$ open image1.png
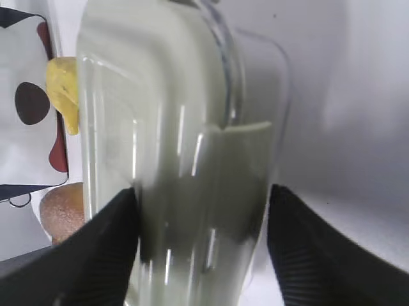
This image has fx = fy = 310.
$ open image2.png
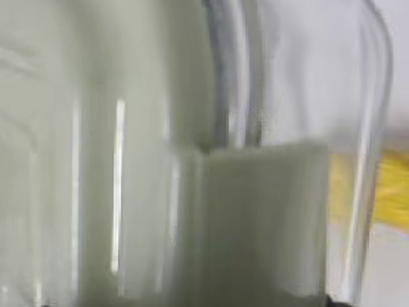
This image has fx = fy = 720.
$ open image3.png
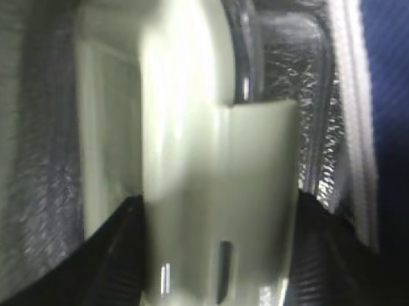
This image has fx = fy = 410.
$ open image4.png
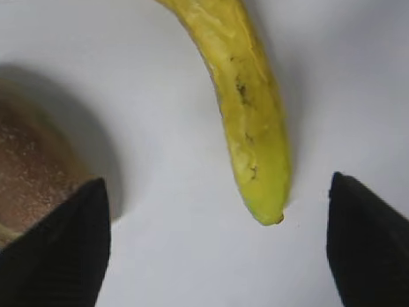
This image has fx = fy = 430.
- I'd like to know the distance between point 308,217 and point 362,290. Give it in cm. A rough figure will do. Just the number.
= 18
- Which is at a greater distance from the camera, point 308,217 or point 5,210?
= point 308,217
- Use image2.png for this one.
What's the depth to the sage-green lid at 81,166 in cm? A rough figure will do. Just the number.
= 10
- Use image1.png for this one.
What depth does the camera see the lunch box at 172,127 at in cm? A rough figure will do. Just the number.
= 9
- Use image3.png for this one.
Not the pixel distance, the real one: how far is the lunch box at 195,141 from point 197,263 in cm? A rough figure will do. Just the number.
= 3
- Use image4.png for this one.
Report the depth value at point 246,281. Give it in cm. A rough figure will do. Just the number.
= 28
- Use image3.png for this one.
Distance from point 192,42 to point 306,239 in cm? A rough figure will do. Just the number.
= 5
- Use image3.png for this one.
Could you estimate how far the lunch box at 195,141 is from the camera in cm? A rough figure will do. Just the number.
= 9
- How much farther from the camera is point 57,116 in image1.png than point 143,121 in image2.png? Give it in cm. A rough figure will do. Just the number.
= 35
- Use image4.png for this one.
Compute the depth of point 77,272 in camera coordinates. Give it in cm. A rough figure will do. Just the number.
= 10
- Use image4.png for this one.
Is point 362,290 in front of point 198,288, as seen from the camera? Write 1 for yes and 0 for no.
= 1
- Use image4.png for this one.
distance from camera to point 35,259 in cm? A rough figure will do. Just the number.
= 8
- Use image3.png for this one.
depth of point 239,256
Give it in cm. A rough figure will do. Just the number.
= 10
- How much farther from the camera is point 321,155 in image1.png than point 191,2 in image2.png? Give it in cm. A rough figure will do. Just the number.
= 3
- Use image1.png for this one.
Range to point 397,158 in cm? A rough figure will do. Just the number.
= 10
